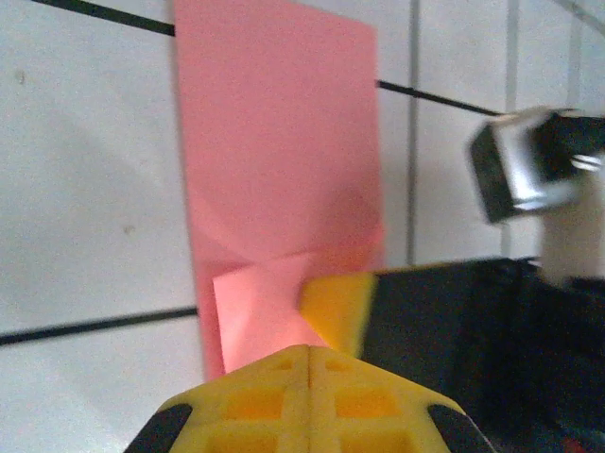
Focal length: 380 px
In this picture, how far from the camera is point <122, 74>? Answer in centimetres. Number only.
12.1
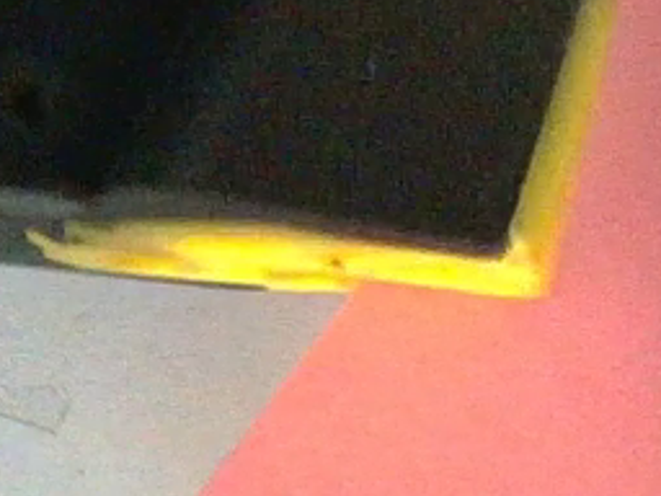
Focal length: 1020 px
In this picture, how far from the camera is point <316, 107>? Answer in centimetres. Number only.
8.1
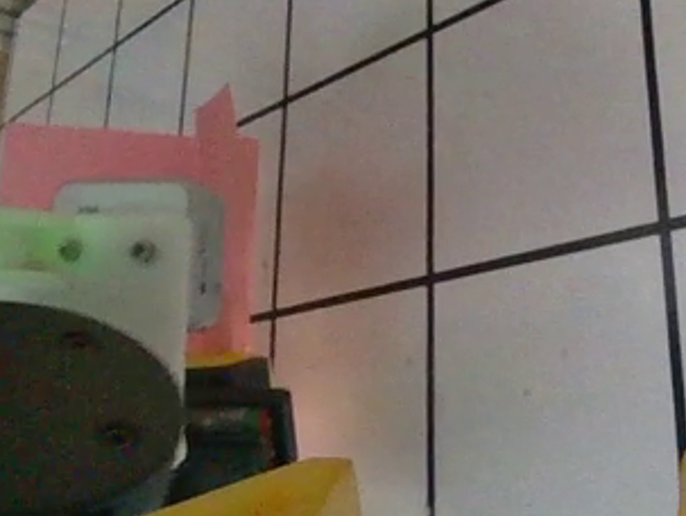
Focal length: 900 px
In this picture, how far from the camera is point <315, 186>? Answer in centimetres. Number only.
39.4
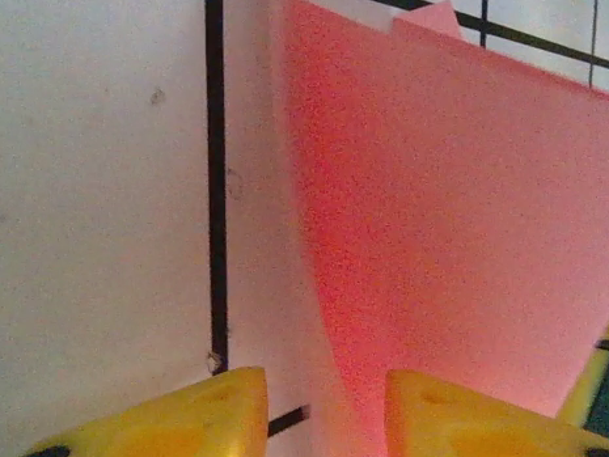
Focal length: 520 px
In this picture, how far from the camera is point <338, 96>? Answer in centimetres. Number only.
10.9
